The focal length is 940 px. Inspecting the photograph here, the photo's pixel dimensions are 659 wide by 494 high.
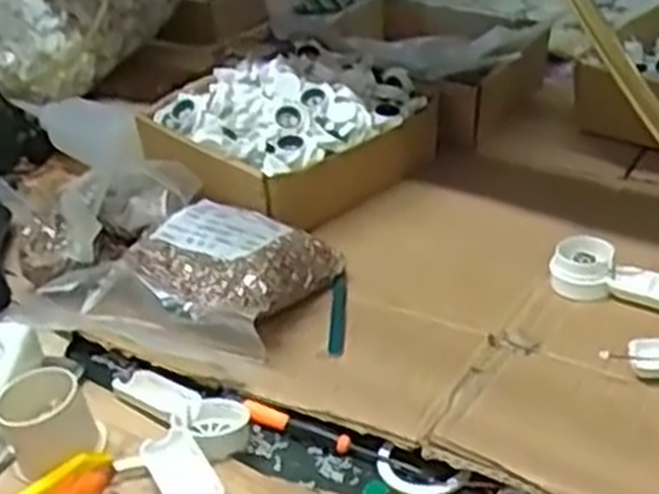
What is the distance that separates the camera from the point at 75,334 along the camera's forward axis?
686mm

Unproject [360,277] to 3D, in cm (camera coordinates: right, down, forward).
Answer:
(2.3, 2.3, 71.9)

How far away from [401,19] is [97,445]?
65.5cm

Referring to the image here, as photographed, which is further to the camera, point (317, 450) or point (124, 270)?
point (124, 270)

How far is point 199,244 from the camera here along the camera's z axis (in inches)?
27.15

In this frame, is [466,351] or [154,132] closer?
[466,351]

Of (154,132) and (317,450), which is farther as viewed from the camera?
(154,132)

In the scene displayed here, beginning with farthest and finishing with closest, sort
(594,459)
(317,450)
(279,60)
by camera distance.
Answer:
1. (279,60)
2. (317,450)
3. (594,459)

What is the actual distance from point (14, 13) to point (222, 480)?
666 mm

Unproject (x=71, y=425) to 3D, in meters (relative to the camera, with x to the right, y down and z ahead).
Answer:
(-0.157, 0.109, 0.581)

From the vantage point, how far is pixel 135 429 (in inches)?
24.68

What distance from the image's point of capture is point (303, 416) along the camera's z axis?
592 mm

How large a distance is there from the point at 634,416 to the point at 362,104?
0.360m

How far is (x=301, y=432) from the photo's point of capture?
23.20 inches

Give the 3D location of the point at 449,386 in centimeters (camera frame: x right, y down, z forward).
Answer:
(7.6, 8.8, 59.1)

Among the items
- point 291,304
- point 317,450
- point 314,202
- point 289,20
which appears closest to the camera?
point 317,450

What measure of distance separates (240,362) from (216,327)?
0.031m

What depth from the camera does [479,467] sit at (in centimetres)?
52.8

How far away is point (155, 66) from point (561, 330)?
0.684m

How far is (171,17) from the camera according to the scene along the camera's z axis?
1163 millimetres

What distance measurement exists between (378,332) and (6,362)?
251 millimetres

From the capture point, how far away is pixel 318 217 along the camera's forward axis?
0.778m

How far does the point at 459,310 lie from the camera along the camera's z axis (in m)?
0.674
